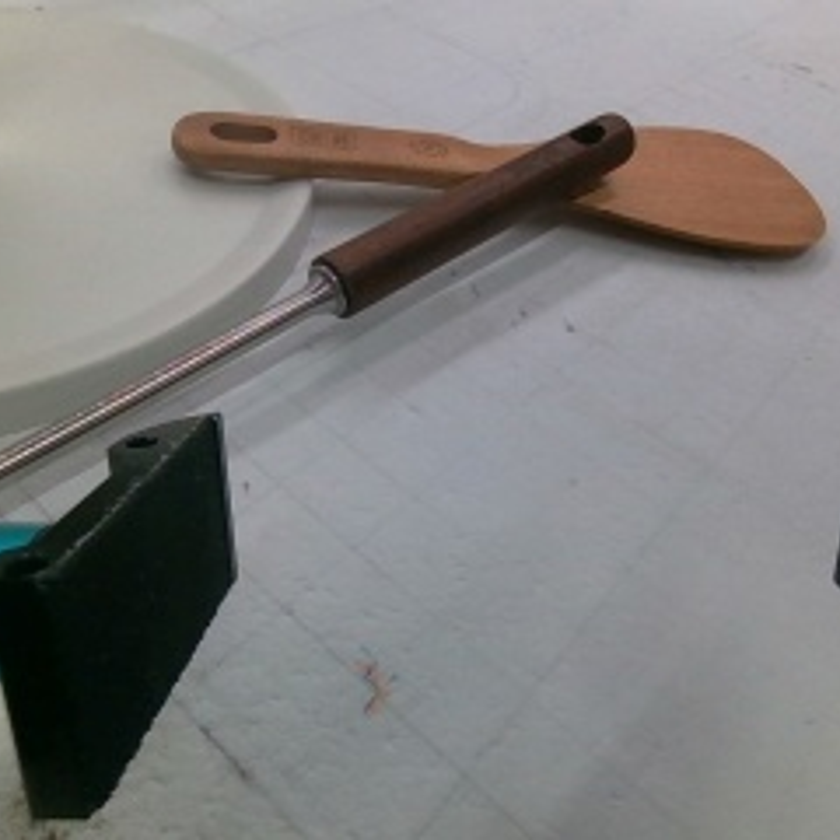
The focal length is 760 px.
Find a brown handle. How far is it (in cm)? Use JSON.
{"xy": [432, 232], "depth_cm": 20.2}
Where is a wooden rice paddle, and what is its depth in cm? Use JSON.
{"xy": [701, 187], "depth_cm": 27.0}
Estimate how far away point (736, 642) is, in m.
0.159
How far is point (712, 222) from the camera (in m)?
0.254
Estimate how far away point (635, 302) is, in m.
0.234
